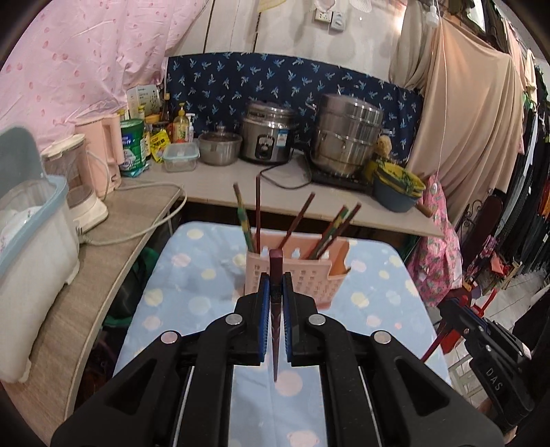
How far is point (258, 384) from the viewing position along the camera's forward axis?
273mm

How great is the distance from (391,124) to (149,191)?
1.18m

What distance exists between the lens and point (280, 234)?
0.37 metres

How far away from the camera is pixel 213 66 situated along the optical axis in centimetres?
83.9

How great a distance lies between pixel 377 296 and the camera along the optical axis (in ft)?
1.50

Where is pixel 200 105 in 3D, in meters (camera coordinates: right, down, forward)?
(-0.419, -0.655, 0.994)

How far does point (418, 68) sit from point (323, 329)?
1.38 m

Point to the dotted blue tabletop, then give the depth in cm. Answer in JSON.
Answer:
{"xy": [385, 309], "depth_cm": 42.2}

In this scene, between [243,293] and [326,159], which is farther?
[326,159]

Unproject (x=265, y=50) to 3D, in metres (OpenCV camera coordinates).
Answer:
(-0.054, -0.946, 0.871)

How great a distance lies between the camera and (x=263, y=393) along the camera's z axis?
0.26m

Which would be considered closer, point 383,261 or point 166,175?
point 383,261

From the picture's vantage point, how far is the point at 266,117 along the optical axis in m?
0.77

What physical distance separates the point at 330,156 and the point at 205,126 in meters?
0.75

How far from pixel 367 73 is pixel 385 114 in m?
0.28

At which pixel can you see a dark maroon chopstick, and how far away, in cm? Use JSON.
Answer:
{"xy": [275, 309], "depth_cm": 12.1}

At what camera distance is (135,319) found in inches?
12.36

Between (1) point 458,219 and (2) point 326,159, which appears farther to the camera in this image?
(1) point 458,219

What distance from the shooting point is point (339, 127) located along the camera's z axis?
2.326ft
